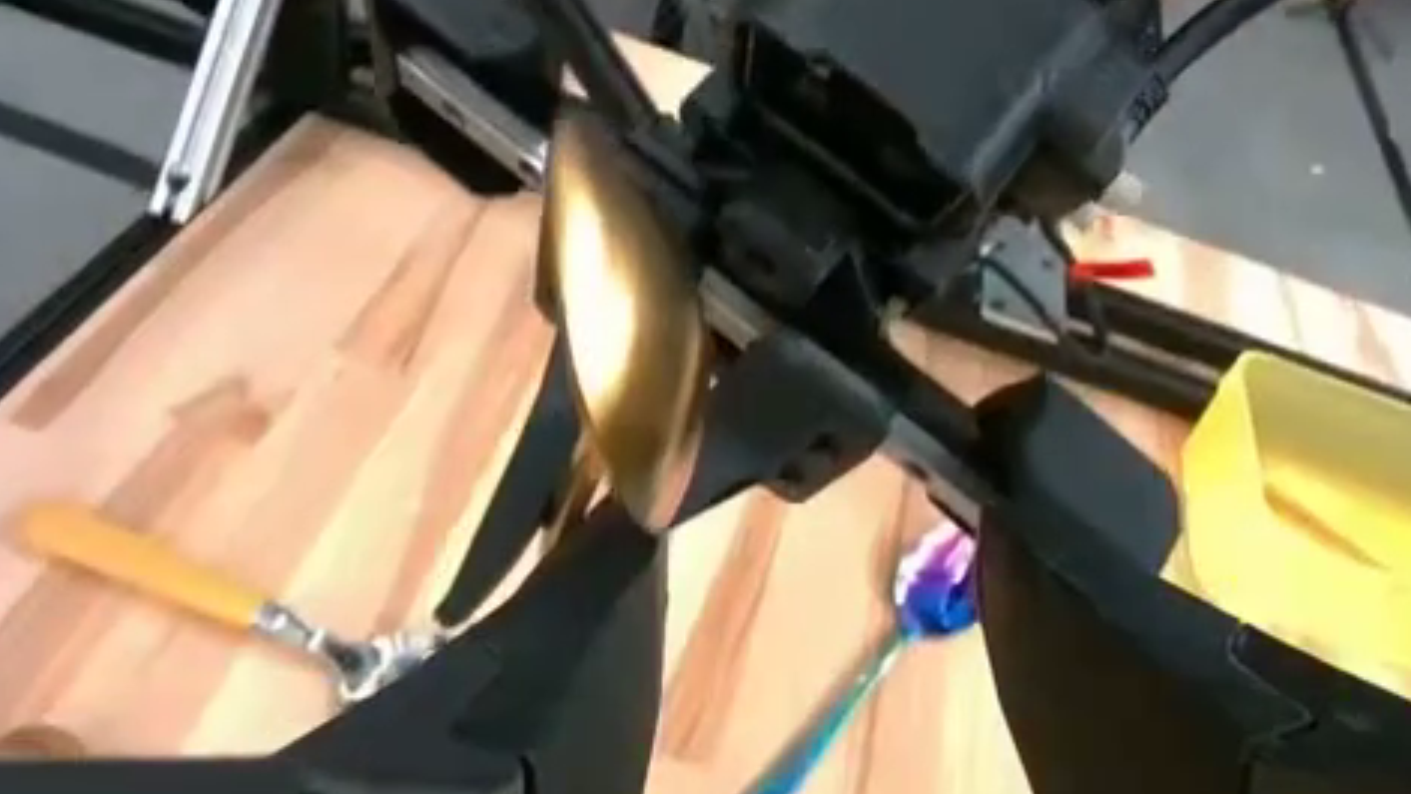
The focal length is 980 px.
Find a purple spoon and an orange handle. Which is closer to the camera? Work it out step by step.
Purple spoon: at (933, 600), depth: about 41.9 cm
Orange handle: at (70, 534), depth: about 35.6 cm
Comparison: 35.6 < 41.9
Answer: orange handle
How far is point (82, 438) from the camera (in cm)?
38.7
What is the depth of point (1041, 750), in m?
0.093
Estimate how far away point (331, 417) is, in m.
0.423
